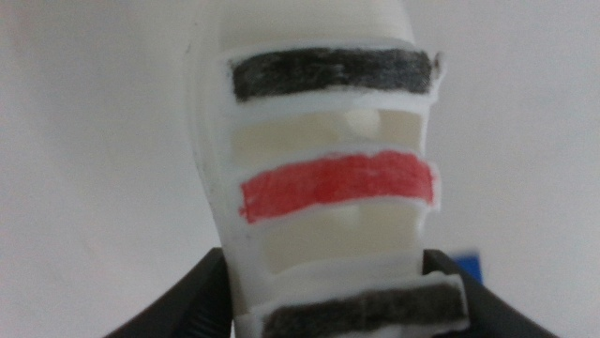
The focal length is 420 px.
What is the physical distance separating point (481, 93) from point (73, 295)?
0.808 feet

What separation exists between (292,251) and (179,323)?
0.025m

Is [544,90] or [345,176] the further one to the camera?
[544,90]

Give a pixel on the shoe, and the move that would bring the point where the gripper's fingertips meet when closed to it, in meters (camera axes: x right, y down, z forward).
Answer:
[328,169], offset (-0.001, -0.031, -0.038)

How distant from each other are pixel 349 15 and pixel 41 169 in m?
0.192

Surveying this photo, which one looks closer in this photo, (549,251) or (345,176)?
(345,176)

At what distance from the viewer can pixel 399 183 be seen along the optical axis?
0.586 feet

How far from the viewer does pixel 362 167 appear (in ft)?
0.269

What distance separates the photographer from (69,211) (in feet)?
0.744

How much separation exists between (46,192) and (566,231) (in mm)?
270

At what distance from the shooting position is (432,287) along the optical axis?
0.081m

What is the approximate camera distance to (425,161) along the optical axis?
0.656ft

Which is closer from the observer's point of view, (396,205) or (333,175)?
(333,175)

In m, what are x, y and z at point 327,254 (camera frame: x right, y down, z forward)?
(0.005, 0.017, 0.083)

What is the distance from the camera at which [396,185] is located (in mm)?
177

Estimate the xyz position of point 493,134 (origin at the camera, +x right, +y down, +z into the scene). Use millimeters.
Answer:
(90, -16, 200)

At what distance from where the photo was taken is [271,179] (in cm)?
8.3

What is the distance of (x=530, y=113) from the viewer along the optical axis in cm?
19.4
